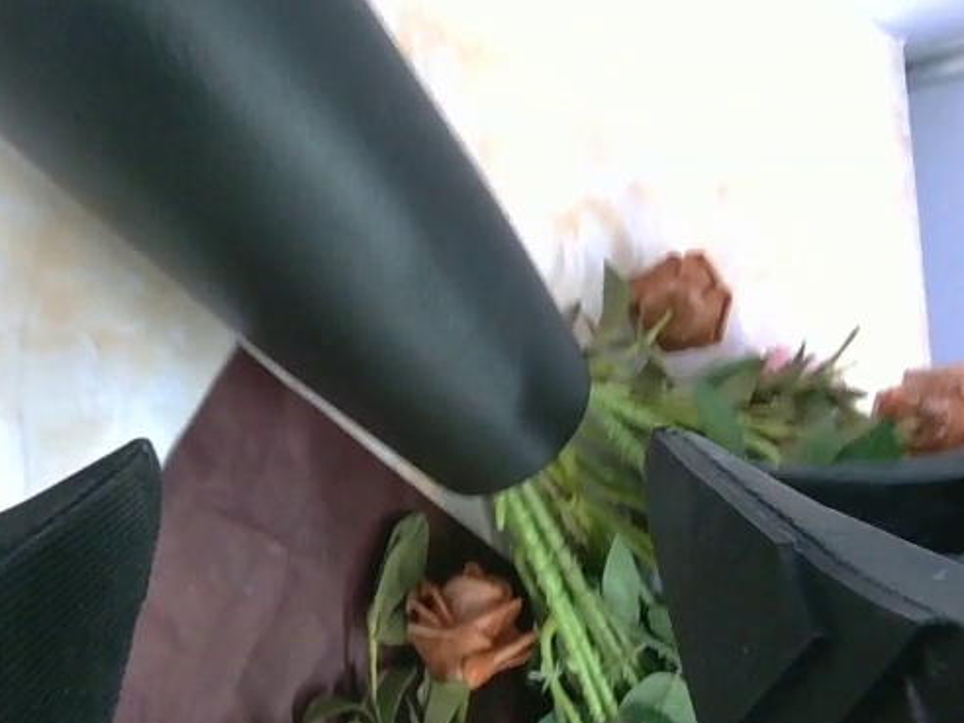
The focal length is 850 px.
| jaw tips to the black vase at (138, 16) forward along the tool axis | 8 cm |
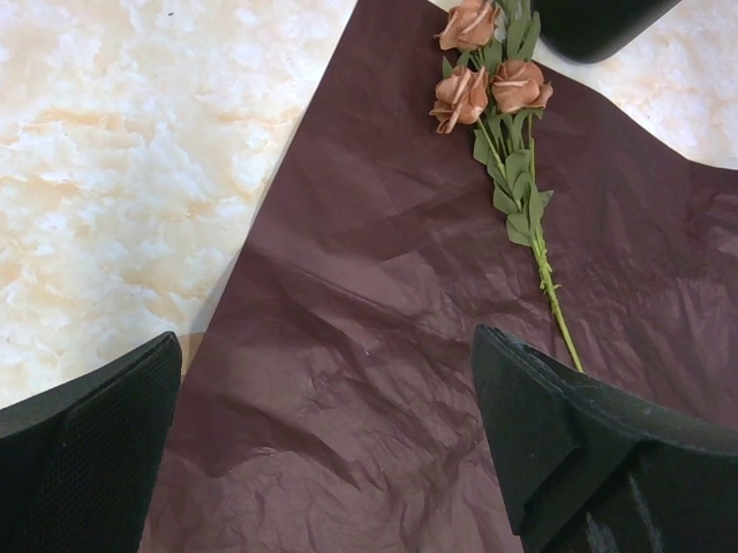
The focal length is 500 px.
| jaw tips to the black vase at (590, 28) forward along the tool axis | 35 cm |
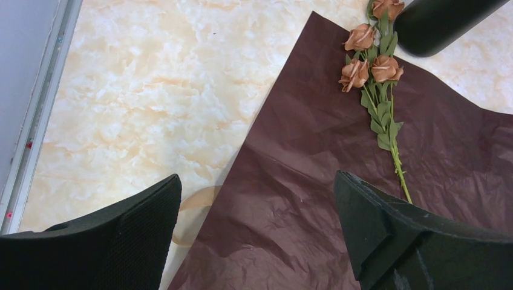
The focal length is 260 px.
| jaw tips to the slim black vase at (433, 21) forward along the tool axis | 32 cm |
